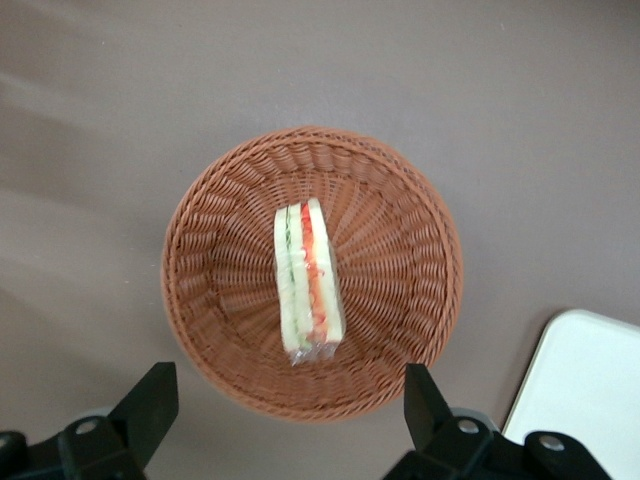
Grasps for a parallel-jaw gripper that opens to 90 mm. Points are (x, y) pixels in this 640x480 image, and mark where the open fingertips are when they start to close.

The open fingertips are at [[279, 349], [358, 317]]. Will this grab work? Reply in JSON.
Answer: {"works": true}

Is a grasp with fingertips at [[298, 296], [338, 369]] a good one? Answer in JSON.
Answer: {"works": false, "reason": "slips"}

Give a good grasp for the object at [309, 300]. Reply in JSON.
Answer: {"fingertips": [[263, 296], [351, 283]]}

